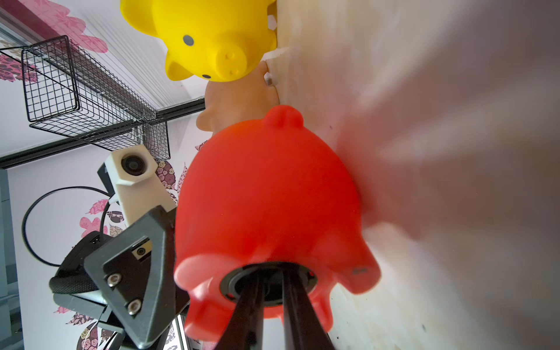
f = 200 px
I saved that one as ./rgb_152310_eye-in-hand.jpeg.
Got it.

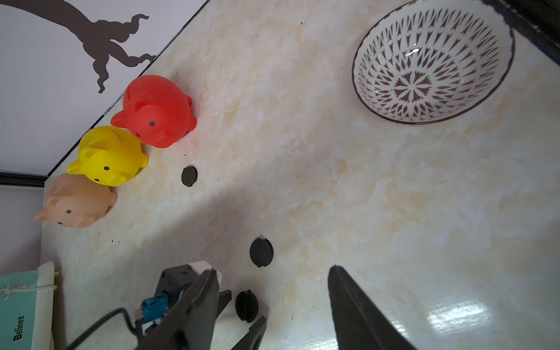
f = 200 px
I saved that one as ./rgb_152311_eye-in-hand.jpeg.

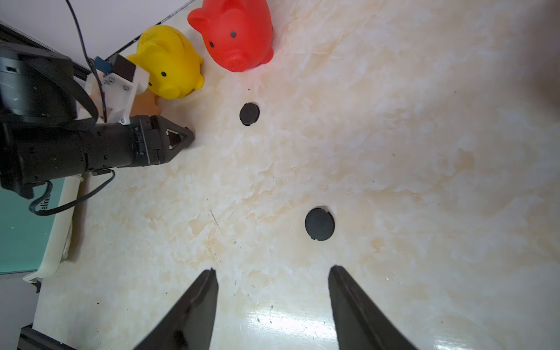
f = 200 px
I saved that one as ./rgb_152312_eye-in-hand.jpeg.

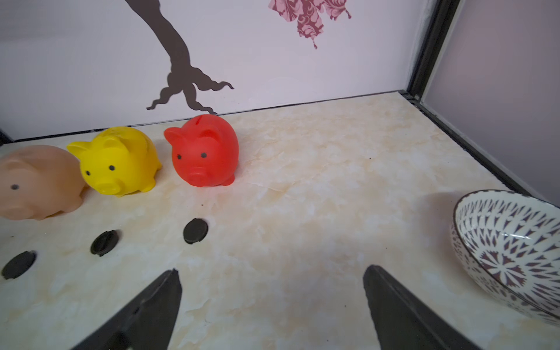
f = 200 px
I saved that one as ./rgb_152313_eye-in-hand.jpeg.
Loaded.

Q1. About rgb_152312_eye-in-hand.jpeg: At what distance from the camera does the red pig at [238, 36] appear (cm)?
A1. 26.4 cm

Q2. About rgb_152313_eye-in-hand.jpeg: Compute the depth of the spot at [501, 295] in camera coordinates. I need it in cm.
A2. 17.2 cm

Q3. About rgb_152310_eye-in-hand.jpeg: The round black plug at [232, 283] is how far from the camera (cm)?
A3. 8.4 cm

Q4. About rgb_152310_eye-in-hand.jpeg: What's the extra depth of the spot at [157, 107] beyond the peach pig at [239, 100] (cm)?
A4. 44.5 cm

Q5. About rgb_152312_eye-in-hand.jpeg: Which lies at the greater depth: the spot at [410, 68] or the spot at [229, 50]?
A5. the spot at [229, 50]

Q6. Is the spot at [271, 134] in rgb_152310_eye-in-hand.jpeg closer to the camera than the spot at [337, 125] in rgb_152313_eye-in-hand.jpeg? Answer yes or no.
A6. yes

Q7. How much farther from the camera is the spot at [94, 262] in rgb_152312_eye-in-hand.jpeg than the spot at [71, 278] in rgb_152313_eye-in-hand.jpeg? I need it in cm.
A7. 16.8 cm

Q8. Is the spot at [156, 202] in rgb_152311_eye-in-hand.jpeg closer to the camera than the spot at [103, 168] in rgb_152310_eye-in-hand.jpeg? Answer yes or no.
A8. no

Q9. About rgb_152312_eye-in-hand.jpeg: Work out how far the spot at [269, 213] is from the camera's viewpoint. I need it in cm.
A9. 27.5 cm

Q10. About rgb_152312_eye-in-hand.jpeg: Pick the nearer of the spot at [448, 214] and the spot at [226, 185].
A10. the spot at [448, 214]

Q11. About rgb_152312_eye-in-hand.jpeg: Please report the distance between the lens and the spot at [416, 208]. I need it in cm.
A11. 20.4 cm

